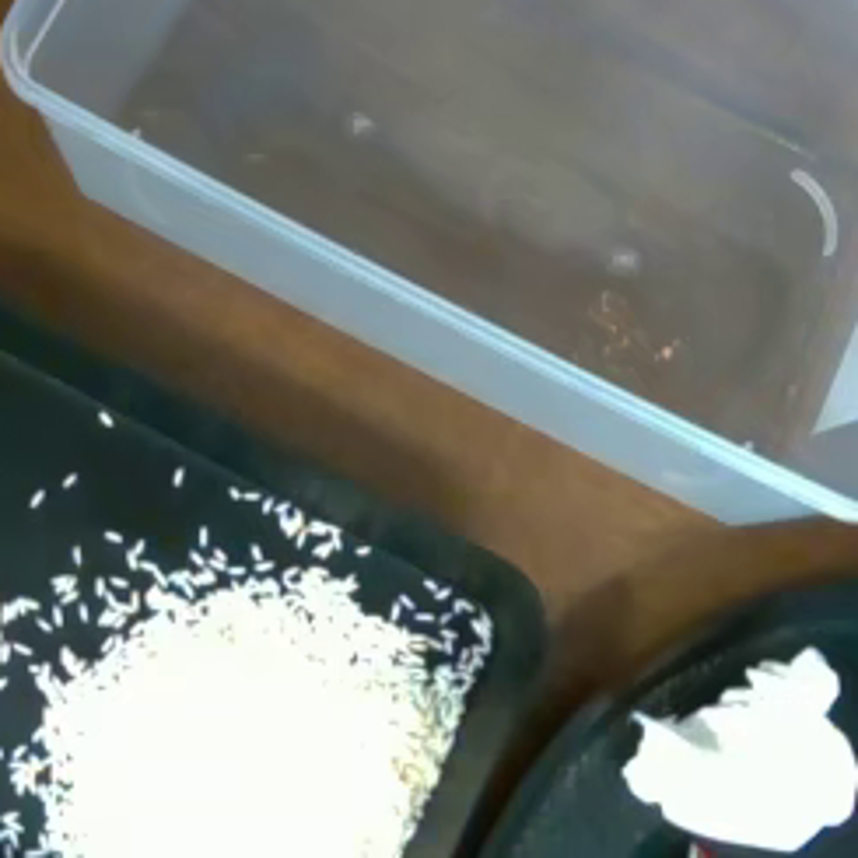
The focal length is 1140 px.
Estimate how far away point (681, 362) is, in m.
0.45
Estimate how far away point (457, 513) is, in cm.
43.0
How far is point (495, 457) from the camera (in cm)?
43.6
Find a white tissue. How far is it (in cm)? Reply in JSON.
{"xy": [747, 768], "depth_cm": 38.0}
